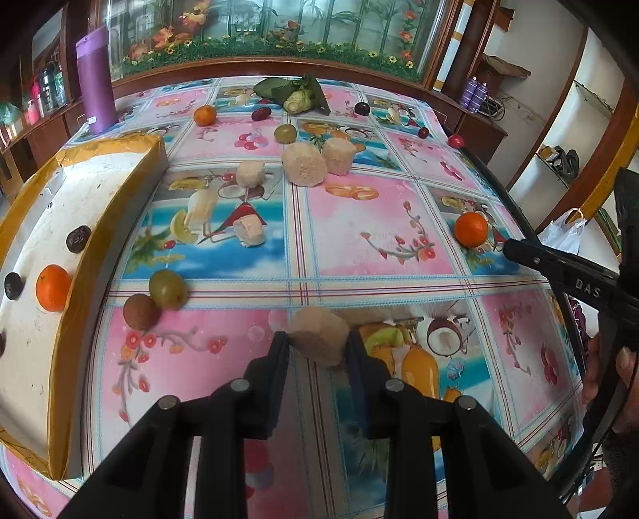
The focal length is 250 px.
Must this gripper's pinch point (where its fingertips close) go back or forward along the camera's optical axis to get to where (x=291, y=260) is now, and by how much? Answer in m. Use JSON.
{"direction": "forward", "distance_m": 0.037}

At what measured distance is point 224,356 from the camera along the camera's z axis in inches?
4.90

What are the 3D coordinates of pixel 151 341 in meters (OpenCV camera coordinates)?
(-0.098, 0.040, 0.119)

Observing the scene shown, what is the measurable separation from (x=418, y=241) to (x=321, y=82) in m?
0.41

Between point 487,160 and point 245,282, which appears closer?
point 245,282

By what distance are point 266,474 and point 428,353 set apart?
0.12m

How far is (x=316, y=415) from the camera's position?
11.6 cm

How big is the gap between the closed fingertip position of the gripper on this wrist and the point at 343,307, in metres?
0.03

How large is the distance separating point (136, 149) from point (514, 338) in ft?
1.35

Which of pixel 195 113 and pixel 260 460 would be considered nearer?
pixel 260 460

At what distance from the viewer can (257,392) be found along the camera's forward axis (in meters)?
0.07

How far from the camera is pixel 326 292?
15.9 centimetres

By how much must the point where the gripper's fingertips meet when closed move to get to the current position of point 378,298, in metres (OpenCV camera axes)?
(0.043, -0.019, 0.032)

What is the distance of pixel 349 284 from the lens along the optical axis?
6.50 inches

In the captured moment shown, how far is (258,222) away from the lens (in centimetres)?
15.8

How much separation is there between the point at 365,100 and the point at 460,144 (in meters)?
0.20

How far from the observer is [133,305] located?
0.11 meters

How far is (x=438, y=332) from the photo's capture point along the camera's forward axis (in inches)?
6.10

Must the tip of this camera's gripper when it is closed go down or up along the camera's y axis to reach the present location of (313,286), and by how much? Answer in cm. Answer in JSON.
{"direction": "up", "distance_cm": 2.7}

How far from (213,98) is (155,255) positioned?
36.0 centimetres

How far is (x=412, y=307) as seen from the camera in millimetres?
163

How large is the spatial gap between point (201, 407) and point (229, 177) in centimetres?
19.8

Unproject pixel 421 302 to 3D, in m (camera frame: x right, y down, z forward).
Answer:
(0.077, 0.020, 0.167)

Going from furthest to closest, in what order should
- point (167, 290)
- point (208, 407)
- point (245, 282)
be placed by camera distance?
point (245, 282)
point (167, 290)
point (208, 407)

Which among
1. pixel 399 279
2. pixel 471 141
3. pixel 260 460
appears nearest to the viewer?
pixel 260 460

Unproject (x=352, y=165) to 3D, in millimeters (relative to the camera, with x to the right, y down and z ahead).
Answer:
(40, -120, 249)

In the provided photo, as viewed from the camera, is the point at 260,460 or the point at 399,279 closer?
the point at 260,460
